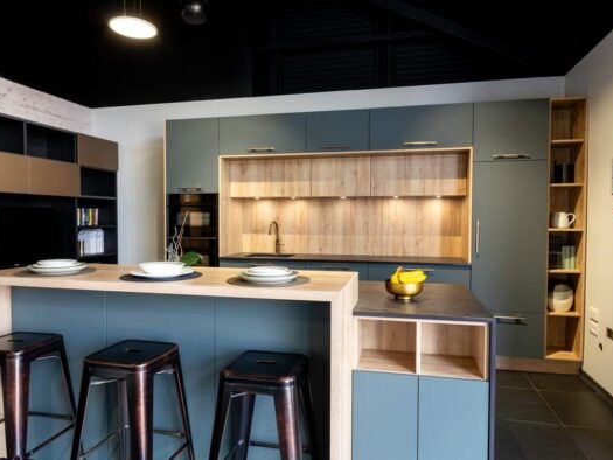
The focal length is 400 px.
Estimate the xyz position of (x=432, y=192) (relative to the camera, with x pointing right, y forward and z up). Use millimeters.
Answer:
(1261, 4010, 381)

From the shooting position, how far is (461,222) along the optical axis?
158 inches

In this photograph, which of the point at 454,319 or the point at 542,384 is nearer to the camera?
the point at 454,319

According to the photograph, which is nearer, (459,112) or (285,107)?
(459,112)

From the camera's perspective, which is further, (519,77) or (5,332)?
(519,77)

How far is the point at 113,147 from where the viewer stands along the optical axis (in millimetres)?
4896

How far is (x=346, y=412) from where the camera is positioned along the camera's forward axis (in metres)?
1.77

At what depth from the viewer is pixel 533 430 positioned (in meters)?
2.61

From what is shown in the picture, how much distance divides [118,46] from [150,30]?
1.32 metres

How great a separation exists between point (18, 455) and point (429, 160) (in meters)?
3.80

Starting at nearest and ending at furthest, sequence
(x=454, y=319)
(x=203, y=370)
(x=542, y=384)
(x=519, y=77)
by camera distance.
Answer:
(x=454, y=319) < (x=203, y=370) < (x=542, y=384) < (x=519, y=77)

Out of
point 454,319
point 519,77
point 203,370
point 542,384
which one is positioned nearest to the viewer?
point 454,319

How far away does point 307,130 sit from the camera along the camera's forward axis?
4047 millimetres

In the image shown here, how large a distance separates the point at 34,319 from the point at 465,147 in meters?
3.52

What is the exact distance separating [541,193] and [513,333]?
1267 mm

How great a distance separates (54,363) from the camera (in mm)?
2232

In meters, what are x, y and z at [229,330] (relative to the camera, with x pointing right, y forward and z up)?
(-0.38, 2.01, -0.50)

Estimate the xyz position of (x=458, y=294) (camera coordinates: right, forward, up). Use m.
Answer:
(0.83, 2.19, -0.35)

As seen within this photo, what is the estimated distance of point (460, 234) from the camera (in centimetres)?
406

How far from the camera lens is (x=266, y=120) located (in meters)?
4.14

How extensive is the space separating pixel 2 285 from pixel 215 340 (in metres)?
1.18

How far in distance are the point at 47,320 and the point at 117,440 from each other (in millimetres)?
757

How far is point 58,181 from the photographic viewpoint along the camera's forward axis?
420cm
